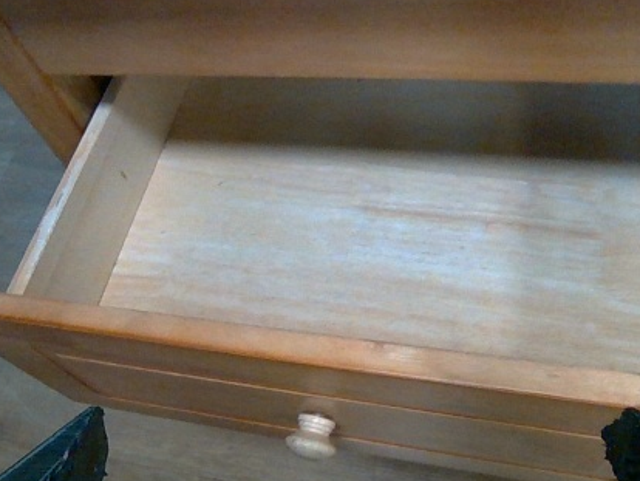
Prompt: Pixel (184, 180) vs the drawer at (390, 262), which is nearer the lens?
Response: the drawer at (390, 262)

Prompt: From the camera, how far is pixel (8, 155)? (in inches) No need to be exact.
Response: 36 in

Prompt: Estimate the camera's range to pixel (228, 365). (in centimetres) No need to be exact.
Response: 26 cm

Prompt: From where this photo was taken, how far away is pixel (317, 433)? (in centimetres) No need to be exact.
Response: 29 cm

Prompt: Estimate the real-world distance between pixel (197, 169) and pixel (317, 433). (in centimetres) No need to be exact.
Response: 23 cm

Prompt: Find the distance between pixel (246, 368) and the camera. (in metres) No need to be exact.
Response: 0.26 m

